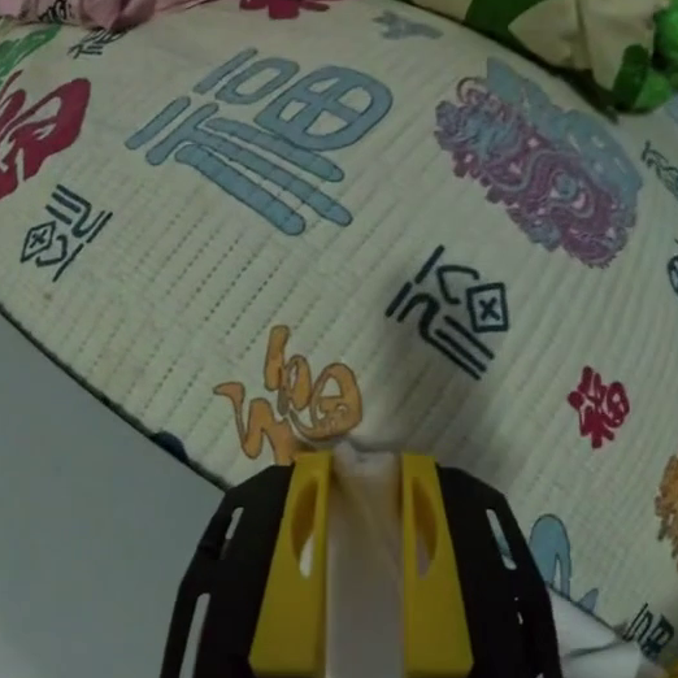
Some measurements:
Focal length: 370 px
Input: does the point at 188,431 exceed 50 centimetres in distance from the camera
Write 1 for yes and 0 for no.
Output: 0
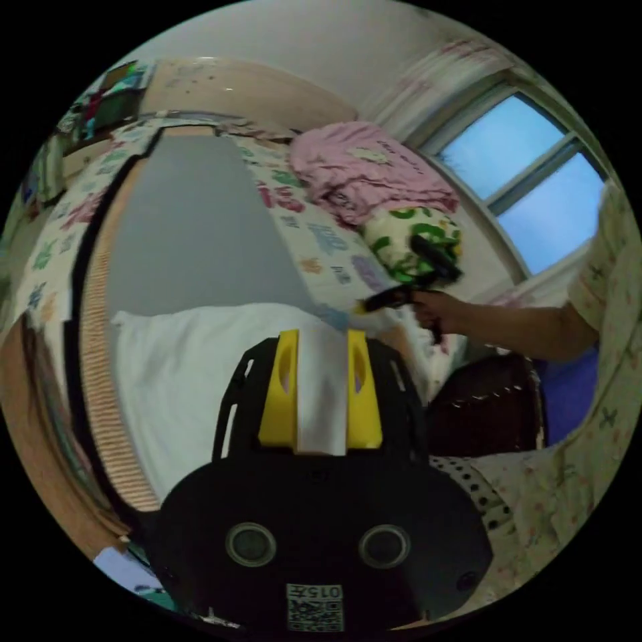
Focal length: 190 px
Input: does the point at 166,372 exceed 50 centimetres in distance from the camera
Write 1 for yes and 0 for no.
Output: 0
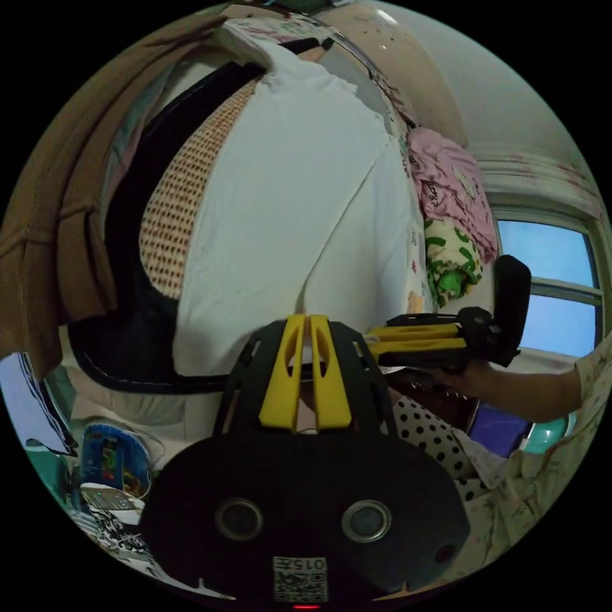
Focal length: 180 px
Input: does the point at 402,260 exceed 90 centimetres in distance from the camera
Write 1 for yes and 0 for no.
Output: 0
